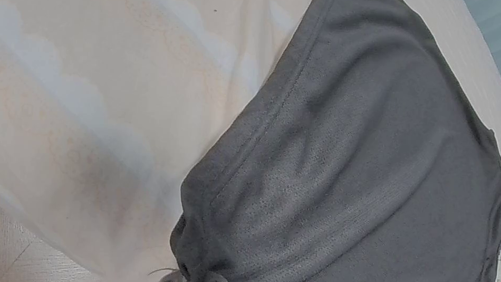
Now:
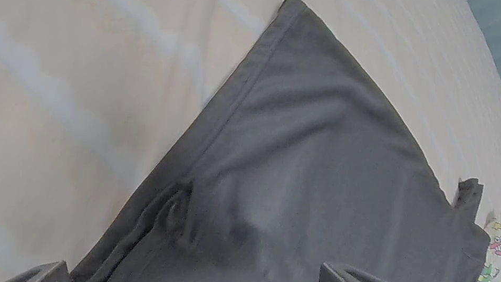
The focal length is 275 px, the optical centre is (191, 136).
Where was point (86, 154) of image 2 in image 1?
[182, 32]
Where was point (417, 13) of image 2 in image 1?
out of view
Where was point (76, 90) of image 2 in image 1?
out of view
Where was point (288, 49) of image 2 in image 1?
out of view
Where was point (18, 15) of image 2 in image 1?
out of view
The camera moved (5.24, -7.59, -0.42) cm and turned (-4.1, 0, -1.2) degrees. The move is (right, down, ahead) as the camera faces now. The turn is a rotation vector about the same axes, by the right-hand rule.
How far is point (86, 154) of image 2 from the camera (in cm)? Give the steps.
Same point in image 1: (182, 32)
Lens distortion: small
Corrected for the turn = (182, 32) rotated by (4.1, 0, 1.2) degrees = (184, 9)
Parallax in y = 9 - 154 = -145 px
Pixels from centre = 9 - 136 = -127 px
Depth = (focal length × move down - pixels from centre × move ahead) / parallax = (275 × (-7.59) - (-127) × (-0.42)) / (-145) = (-2087.25 - 53.34) / (-145) = -2140.59 / (-145) = 14.8 cm
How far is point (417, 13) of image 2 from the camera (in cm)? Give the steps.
Same point in image 1: out of view, so can't triangulate
Depth ≈ 37.5 cm
